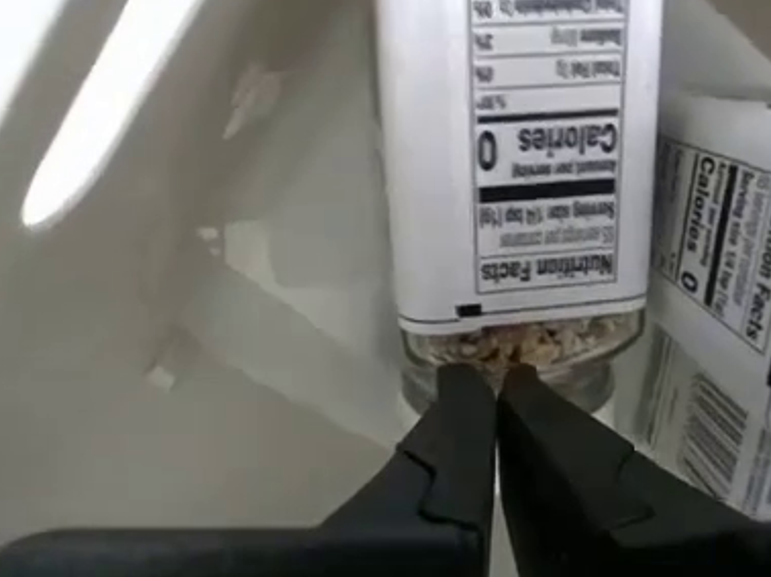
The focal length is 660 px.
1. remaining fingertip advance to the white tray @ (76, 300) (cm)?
4.6 centimeters
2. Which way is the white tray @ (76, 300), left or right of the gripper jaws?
Left
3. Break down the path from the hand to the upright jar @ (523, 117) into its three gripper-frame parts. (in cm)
0.3 centimeters right, 4.6 centimeters up and 0.6 centimeters back
